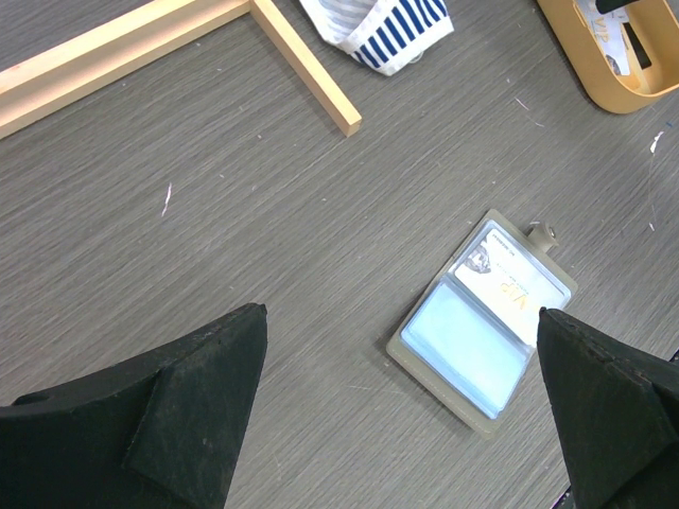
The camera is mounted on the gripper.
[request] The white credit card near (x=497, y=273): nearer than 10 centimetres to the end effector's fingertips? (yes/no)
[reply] no
